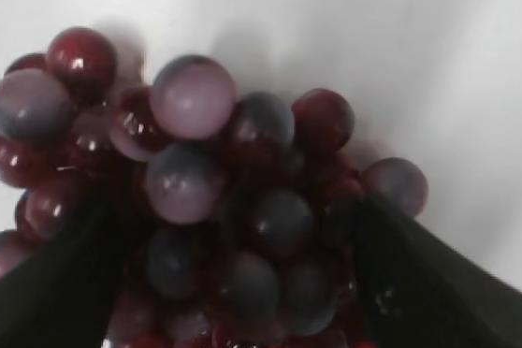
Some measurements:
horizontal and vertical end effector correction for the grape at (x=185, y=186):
Left: 1.2 cm, up: 2.5 cm
